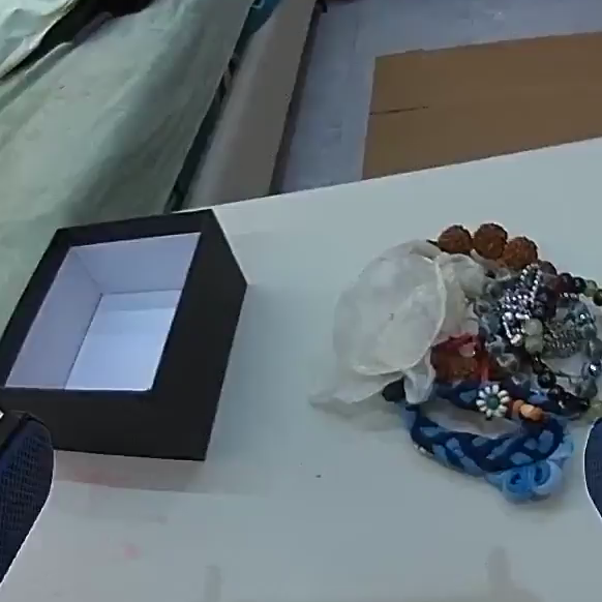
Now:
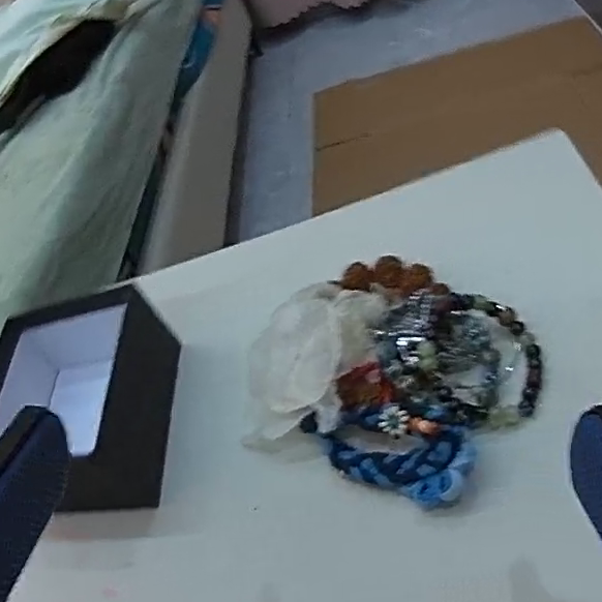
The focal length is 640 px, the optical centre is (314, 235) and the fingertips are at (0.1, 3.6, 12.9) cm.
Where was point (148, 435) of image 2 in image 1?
[205, 379]
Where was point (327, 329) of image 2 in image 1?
[431, 291]
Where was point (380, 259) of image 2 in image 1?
[482, 225]
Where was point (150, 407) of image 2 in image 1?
[210, 348]
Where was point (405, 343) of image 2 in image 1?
[510, 319]
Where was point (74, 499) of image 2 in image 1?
[113, 439]
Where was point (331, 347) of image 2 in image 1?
[433, 311]
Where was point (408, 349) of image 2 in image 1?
[512, 325]
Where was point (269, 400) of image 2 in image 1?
[352, 360]
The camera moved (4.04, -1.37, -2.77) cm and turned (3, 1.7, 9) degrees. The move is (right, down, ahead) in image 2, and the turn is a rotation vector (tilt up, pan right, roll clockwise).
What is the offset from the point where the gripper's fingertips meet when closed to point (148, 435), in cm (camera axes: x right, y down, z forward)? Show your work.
In image 1: (205, 379)
Lens distortion: too large to triangulate
Depth by eye ≈ 32.3 cm
Right of the camera ≈ -8.9 cm
Down from the camera ≈ 10.7 cm
Offset = (right, down, depth) - fingertips = (-8.9, 10.7, 32.3) - (0.1, 3.6, 12.9) = (-9.0, 7.1, 19.4) cm
Between the fingers? no
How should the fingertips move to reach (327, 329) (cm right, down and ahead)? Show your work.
In image 1: (431, 291)
Lens distortion: small
Without the rotation = (431, 291) rotated by (-3, -1.7, -9) degrees = (422, 307)
Disparity in x = 422 - 327 = 95 px
Pixels from centre = 422 - 314 = 108 px
Depth = (focal length · move right - pixels from centre · move ahead) / disparity = (640 · 4.04 - 108 · (-2.77)) / 95 = (2585.6 - (-299.16)) / 95 = 2884.76 / 95 = 30.4 cm
Right of the camera = (x - centre x) · depth / focal length = (327 - 314) · 30.4 / 640 = 0.6 cm
Down from the camera = (y - centre y) · depth / focal length = (329 - 235) · 30.4 / 640 = 4.5 cm
Offset = (right, down, depth) - fingertips = (0.6, 4.5, 30.4) - (0.1, 3.6, 12.9) = (0.5, 0.9, 17.5) cm
Between the fingers? no
